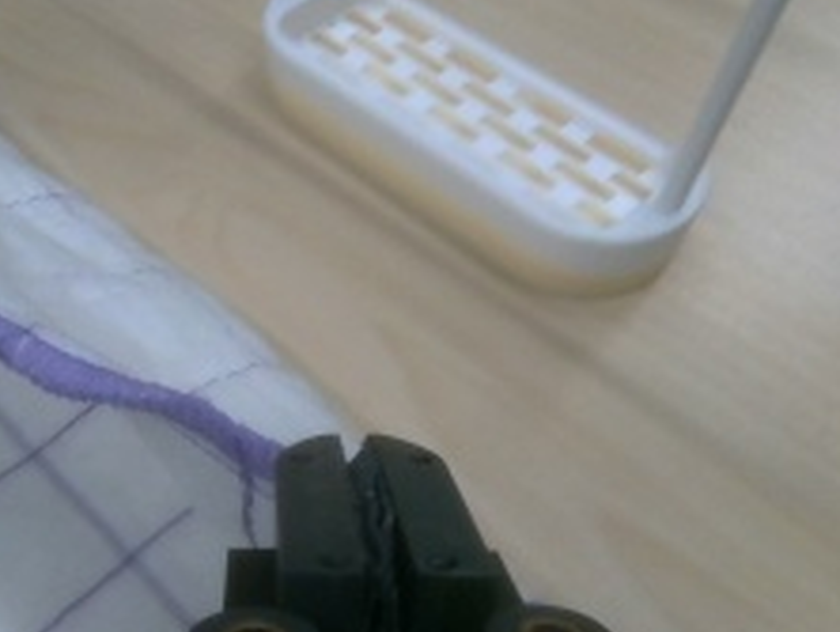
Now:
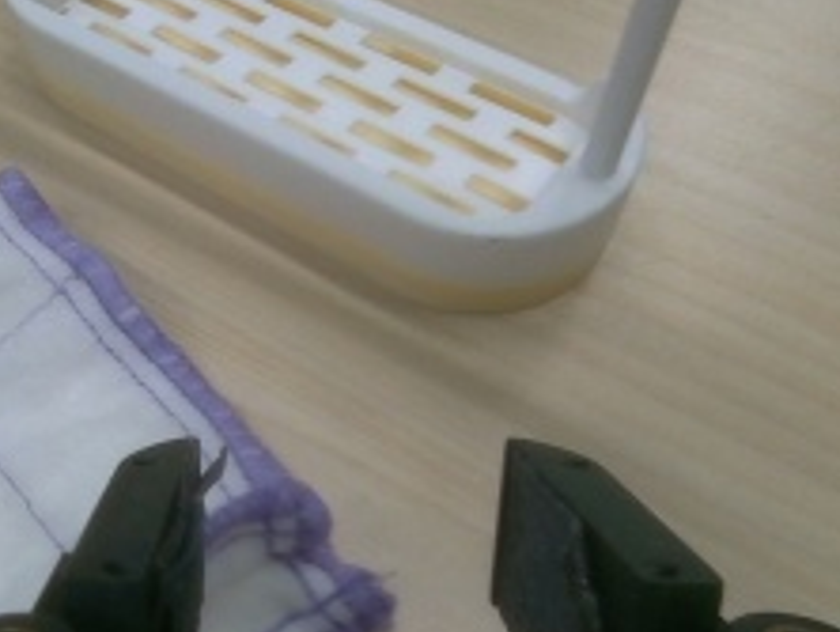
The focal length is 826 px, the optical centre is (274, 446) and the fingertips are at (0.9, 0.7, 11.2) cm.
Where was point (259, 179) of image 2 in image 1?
[428, 183]
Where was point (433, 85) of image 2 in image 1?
[562, 133]
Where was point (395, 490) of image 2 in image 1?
[496, 399]
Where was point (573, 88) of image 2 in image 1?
[662, 149]
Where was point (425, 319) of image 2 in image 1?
[535, 296]
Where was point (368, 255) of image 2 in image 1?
[499, 245]
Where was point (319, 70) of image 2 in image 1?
[481, 112]
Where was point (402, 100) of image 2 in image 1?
[538, 141]
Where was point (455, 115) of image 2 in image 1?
[575, 157]
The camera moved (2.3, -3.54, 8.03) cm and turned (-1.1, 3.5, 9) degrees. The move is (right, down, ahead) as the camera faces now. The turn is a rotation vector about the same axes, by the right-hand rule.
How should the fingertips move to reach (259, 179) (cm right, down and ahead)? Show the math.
Same point in image 1: (428, 183)
Lens distortion: small
Without the rotation = (428, 183) rotated by (1.1, -3.5, -9) degrees = (333, 151)
Parallax in x = 333 - 259 = 74 px
Pixels from centre = 333 - 274 = 59 px
Depth = (focal length × move right - pixels from centre × move ahead) / parallax = (826 × 2.3 - 59 × 8.03) / 74 = (1899.8 - 473.77) / 74 = 1426.03 / 74 = 19.3 cm
Right of the camera = (x - centre x) × depth / focal length = (259 - 274) × 19.3 / 826 = -0.4 cm
Down from the camera = (y - centre y) × depth / focal length = (179 - 446) × 19.3 / 826 = -6.2 cm
From the fingertips = (right, down, depth) - fingertips = (-0.4, -6.2, 19.3) - (0.9, 0.7, 11.2) = (-1.3, -6.9, 8.1) cm
Between the fingers? no
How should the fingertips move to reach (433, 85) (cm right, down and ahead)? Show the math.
Same point in image 1: (562, 133)
Lens distortion: small
Without the rotation = (562, 133) rotated by (1.1, -3.5, -9) degrees = (456, 83)
Parallax in x = 456 - 433 = 23 px
Pixels from centre = 456 - 274 = 182 px
Depth = (focal length × move right - pixels from centre × move ahead) / parallax = (826 × 2.3 - 182 × 8.03) / 23 = (1899.8 - 1461.46) / 23 = 438.34 / 23 = 19.1 cm
Right of the camera = (x - centre x) × depth / focal length = (433 - 274) × 19.1 / 826 = 3.7 cm
Down from the camera = (y - centre y) × depth / focal length = (85 - 446) × 19.1 / 826 = -8.3 cm
From the fingertips = (right, down, depth) - fingertips = (3.7, -8.3, 19.1) - (0.9, 0.7, 11.2) = (2.8, -9.0, 7.9) cm
Between the fingers? no
